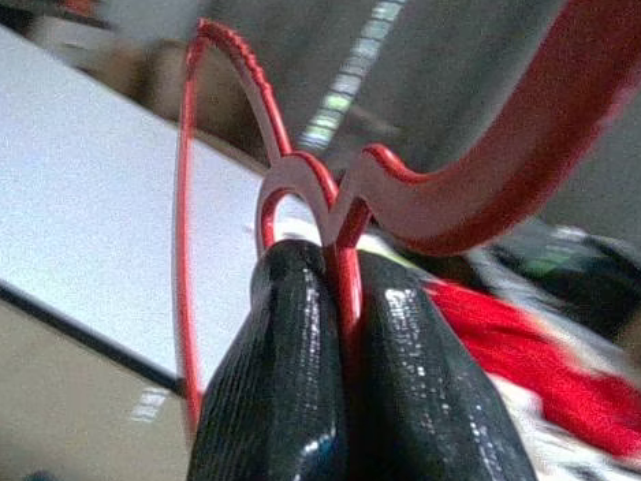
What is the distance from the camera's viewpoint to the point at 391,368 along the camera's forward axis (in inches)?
2.55

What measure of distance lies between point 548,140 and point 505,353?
0.716m

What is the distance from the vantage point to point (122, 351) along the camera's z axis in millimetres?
410

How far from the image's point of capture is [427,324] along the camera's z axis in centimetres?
7.0

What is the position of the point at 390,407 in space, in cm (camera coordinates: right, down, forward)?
(0.8, 1.8, 6.2)

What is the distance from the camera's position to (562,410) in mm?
707

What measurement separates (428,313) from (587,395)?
31.83 inches

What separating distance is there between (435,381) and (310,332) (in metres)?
0.015

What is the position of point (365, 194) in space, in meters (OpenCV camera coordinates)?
(0.006, -0.006, 0.072)

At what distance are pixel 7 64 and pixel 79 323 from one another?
23.99 inches

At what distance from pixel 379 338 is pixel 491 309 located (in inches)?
31.64

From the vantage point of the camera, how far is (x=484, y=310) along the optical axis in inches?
30.72

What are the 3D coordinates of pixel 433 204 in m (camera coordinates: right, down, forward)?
(0.012, -0.004, 0.061)

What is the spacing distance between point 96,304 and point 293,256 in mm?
402

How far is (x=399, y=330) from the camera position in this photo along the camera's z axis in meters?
0.069

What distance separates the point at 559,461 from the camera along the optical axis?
0.639m

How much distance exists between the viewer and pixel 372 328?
7.0 centimetres

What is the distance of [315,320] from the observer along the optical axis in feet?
0.228
